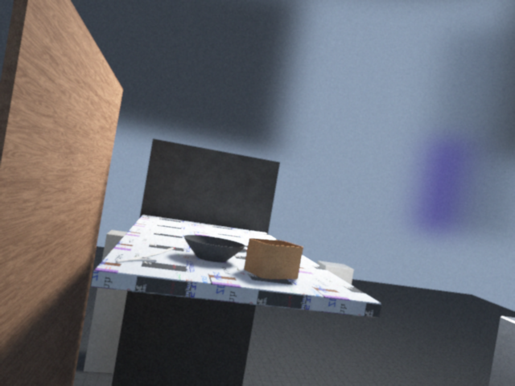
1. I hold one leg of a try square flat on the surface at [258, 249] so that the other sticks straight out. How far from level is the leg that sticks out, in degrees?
0°
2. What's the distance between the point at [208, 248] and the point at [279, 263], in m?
0.16 metres
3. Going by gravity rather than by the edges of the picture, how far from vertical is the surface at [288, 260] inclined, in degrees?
0°
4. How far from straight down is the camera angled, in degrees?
90°
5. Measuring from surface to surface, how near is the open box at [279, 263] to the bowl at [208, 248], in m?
0.02 metres
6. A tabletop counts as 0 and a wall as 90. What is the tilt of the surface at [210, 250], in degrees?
50°
